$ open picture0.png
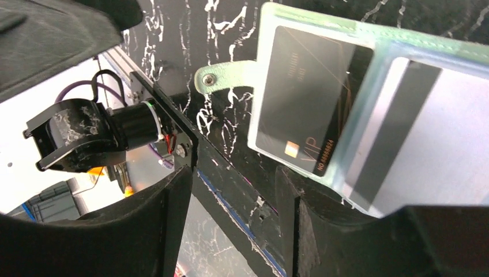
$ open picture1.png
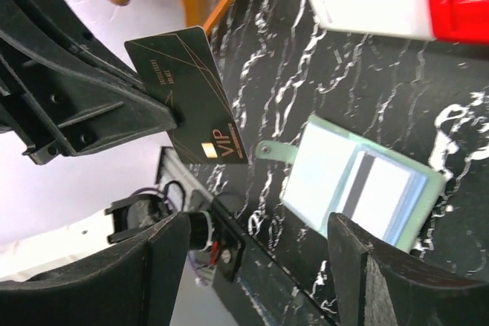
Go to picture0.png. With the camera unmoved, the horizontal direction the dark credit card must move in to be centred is left.
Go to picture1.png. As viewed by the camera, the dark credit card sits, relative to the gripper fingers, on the left.
